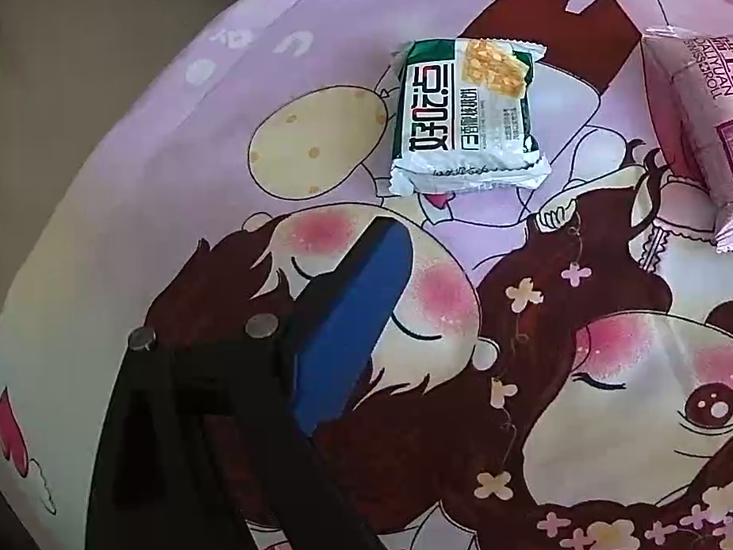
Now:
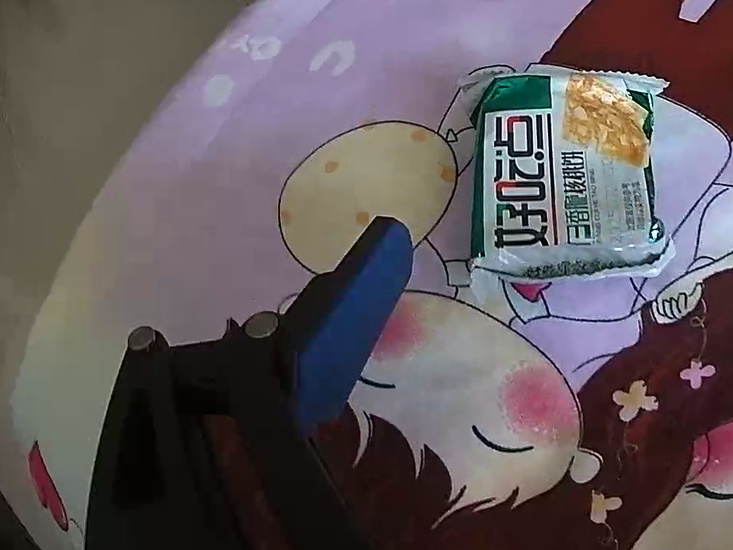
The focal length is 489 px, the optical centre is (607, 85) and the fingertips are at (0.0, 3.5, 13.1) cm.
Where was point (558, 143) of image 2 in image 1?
[458, 83]
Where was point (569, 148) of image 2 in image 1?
[466, 86]
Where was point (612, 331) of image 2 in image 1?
[503, 235]
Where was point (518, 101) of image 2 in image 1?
[431, 56]
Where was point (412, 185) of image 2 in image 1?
[353, 128]
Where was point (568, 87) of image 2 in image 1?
[468, 47]
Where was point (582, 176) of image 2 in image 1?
[474, 104]
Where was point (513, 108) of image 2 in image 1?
[427, 60]
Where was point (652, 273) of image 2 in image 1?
[532, 184]
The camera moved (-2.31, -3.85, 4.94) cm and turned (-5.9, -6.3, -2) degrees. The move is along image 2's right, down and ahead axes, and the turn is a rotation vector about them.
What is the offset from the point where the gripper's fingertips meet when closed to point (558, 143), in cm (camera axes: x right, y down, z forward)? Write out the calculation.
In image 1: (458, 83)
Lens distortion: small
Without the rotation = (458, 83) rotated by (5.9, 6.3, 2) degrees = (515, 29)
Disparity in y = 29 − 143 = -114 px
Pixels from centre = 29 − 85 = -56 px
Depth = (focal length × move down − pixels from centre × move ahead) ÷ disparity = (489 × (-3.85) − (-56) × 4.94) ÷ (-114) = (-1882.65 − (-276.64)) ÷ (-114) = -1606.01 ÷ (-114) = 14.1 cm
Right of the camera = (x − centre x) × depth ÷ focal length = (558 − 607) × 14.1 ÷ 489 = -1.4 cm
Down from the camera = (y − centre y) × depth ÷ focal length = (143 − 85) × 14.1 ÷ 489 = 1.7 cm
From the fingertips = (right, down, depth) − fingertips = (-1.4, 1.7, 14.1) − (0.0, 3.5, 13.1) = (-1.4, -1.8, 1.0) cm
Would the fingertips close on that exact spot? maybe
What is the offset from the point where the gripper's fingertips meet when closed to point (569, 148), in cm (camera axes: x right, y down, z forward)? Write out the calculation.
In image 1: (466, 86)
Lens distortion: small
Without the rotation = (466, 86) rotated by (5.9, 6.3, 2) degrees = (523, 32)
Disparity in y = 32 − 148 = -116 px
Pixels from centre = 32 − 85 = -53 px
Depth = (focal length × move down − pixels from centre × move ahead) ÷ disparity = (489 × (-3.85) − (-53) × 4.94) ÷ (-116) = (-1882.65 − (-261.82)) ÷ (-116) = -1620.83 ÷ (-116) = 14.0 cm
Right of the camera = (x − centre x) × depth ÷ focal length = (569 − 607) × 14.0 ÷ 489 = -1.1 cm
Down from the camera = (y − centre y) × depth ÷ focal length = (148 − 85) × 14.0 ÷ 489 = 1.8 cm
From the fingertips = (right, down, depth) − fingertips = (-1.1, 1.8, 14.0) − (0.0, 3.5, 13.1) = (-1.1, -1.7, 0.9) cm
Would the fingertips close on that exact spot? maybe
